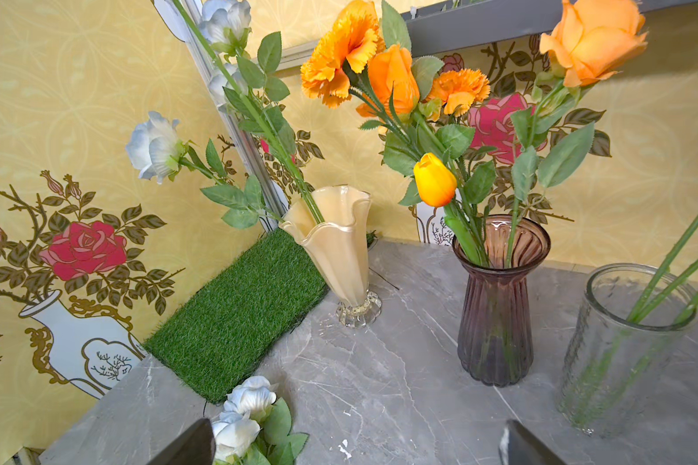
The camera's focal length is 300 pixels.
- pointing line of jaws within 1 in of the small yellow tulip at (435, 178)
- no
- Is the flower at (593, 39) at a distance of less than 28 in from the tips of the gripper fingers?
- yes
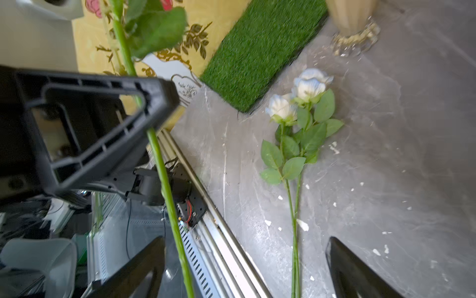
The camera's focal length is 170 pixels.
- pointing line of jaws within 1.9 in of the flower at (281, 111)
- no
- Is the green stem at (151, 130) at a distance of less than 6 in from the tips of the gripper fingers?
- yes
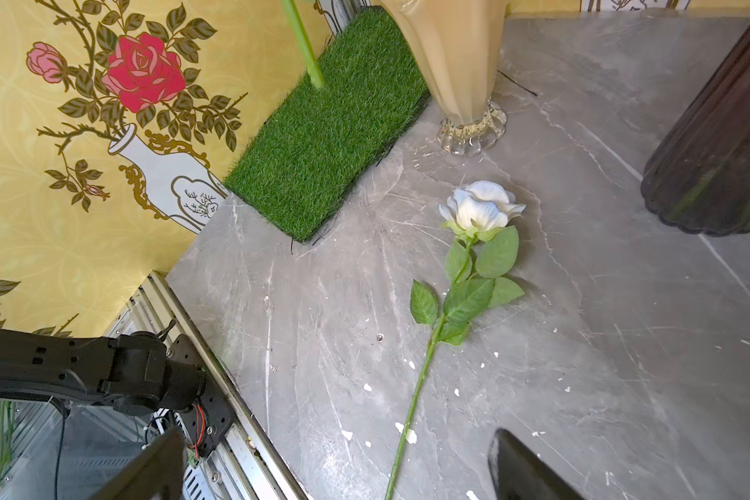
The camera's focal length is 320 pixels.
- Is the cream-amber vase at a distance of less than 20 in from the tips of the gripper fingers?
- yes
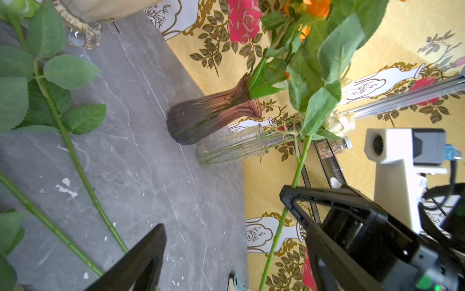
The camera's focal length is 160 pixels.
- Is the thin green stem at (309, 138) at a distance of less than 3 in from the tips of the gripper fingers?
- no
